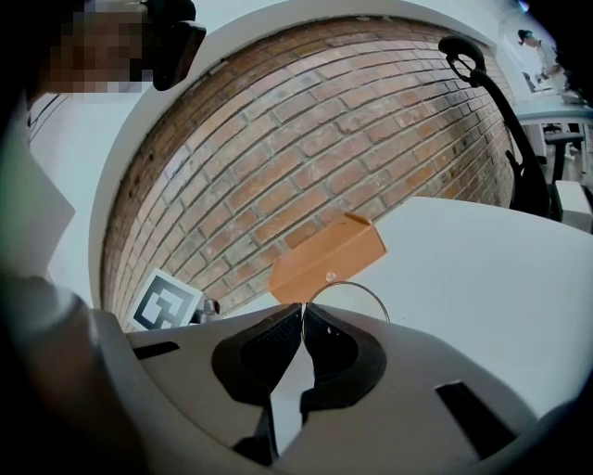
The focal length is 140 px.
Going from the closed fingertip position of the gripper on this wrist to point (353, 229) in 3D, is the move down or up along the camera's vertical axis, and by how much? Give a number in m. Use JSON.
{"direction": "up", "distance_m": 0.066}

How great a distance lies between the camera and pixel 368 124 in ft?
1.010

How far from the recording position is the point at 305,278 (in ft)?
0.864

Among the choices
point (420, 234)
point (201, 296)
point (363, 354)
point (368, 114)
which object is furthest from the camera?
point (368, 114)

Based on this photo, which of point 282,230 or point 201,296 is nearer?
point 201,296

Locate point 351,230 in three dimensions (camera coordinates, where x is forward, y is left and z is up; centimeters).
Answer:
(27.6, -10.3, 1.1)

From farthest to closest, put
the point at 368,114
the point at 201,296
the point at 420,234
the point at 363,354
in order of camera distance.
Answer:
the point at 368,114 → the point at 420,234 → the point at 201,296 → the point at 363,354

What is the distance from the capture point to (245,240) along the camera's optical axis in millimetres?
391

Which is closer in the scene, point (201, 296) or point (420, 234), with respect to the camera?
point (201, 296)

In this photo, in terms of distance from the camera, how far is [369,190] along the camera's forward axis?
0.359m

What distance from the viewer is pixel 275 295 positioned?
273 mm

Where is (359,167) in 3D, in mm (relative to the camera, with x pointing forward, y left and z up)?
(342, -156, 186)

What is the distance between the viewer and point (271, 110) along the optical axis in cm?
29.5

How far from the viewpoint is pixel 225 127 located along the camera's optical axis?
30.2 cm

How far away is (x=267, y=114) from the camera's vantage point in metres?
0.298

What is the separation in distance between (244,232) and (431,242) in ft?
1.431

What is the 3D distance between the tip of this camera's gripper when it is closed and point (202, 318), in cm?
9.8

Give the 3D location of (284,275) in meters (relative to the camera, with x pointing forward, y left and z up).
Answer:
(0.296, 0.035, -0.084)

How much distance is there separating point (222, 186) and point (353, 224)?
1.160 feet

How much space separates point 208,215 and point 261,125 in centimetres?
29.4

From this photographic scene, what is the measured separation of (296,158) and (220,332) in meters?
0.373

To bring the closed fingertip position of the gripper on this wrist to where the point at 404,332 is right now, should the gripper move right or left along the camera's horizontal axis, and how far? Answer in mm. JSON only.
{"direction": "right", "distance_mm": 64}

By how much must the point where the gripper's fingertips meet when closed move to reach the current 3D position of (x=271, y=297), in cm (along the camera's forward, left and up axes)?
(29.0, 8.1, -13.1)

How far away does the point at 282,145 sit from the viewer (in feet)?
1.061

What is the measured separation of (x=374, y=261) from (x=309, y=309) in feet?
0.696

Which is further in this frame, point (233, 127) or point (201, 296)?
point (233, 127)
